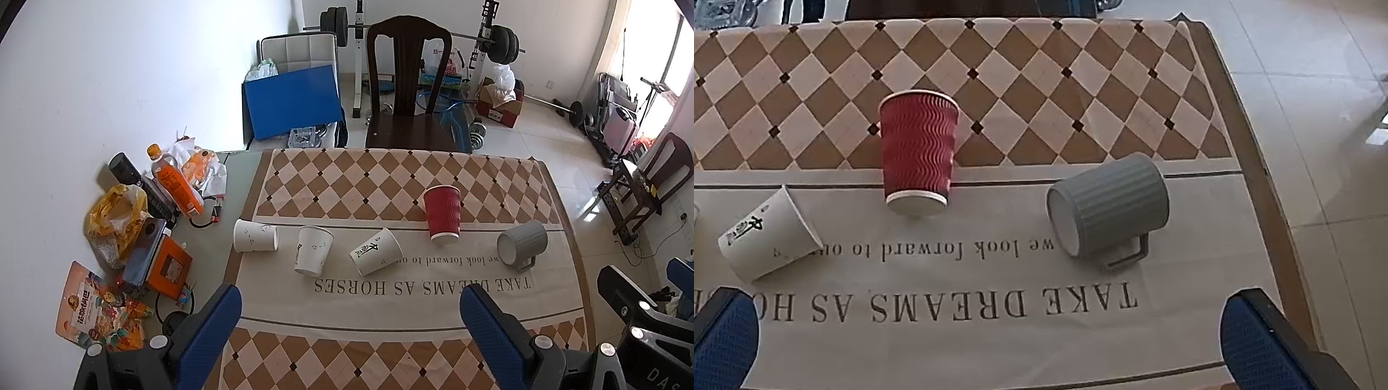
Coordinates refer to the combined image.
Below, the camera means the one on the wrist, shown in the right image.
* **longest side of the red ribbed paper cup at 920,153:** 127 mm
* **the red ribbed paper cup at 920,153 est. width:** 78 mm
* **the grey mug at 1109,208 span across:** 121 mm
